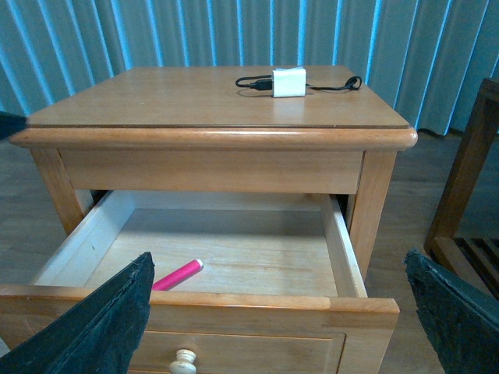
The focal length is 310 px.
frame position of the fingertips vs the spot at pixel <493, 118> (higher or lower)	lower
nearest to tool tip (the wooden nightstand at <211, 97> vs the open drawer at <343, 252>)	the open drawer
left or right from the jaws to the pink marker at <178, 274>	left
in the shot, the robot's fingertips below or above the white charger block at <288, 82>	below
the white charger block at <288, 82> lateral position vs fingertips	46 millimetres right
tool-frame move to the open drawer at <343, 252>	103 millimetres right, 181 millimetres down and 210 millimetres forward
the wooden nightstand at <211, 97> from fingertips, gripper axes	67 millimetres left, 41 millimetres down and 396 millimetres forward
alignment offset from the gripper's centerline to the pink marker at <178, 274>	106 millimetres left and 238 millimetres down
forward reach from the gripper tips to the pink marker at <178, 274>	230 millimetres
